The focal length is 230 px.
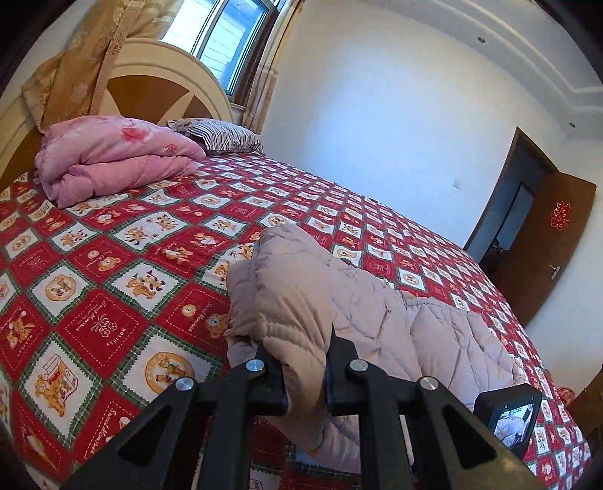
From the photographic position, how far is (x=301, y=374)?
0.262 feet

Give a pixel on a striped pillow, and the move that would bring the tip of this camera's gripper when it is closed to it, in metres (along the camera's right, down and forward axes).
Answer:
(222,134), offset (-0.423, -0.689, 0.904)

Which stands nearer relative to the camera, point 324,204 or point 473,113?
point 324,204

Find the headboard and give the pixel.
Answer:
[150,87]

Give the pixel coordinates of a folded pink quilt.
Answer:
(112, 158)

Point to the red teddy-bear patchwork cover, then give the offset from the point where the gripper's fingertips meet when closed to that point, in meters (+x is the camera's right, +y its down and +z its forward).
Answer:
[124,264], offset (-0.265, -0.028, 0.138)

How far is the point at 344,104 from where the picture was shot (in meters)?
1.854

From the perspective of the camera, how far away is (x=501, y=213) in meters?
3.112

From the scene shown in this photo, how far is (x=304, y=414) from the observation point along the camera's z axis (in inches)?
3.15

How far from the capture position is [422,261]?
29.55 inches

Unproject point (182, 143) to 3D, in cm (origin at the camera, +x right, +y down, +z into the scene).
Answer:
(-38.3, -36.9, 59.5)

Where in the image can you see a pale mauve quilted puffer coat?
[377, 323]

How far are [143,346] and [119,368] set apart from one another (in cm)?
4.0

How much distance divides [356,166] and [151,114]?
1835 millimetres

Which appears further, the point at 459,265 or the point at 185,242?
the point at 459,265

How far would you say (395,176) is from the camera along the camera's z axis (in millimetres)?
2062

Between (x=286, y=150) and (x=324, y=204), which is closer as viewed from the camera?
(x=324, y=204)

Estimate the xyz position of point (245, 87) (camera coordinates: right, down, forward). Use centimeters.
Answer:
(-47.7, -141.1, 147.8)

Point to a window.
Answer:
(225, 34)

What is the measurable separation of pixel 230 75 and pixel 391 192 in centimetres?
186.0

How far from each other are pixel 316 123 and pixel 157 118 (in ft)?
5.111

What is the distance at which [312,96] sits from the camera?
1.866 metres

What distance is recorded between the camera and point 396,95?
169.6 centimetres
